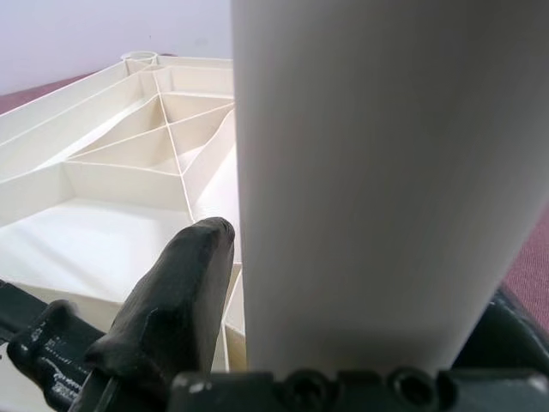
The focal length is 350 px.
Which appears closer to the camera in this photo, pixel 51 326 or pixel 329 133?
pixel 329 133

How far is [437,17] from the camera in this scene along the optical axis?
4.1cm

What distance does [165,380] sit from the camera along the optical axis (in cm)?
6.2

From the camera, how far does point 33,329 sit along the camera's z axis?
0.068 meters

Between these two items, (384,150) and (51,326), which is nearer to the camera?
(384,150)

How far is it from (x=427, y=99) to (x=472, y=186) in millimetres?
16

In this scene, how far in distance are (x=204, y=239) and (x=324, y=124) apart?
44 mm

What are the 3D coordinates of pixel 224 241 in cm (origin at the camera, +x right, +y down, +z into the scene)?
(-1.4, 1.1, 9.0)

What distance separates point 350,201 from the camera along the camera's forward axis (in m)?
0.053

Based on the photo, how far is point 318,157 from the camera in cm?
5.1

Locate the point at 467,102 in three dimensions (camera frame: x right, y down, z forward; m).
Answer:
(0.024, -0.012, 0.044)

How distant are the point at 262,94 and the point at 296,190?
0.016m

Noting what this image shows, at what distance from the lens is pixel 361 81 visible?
44mm

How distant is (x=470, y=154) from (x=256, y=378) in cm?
4.6

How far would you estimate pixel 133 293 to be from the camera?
66 mm

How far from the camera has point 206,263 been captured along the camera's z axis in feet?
0.241

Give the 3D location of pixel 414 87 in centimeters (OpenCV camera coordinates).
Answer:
(1.7, -1.4, 4.4)

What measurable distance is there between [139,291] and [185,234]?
1.9cm

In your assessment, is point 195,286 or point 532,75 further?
point 195,286

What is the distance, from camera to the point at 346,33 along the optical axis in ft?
0.140
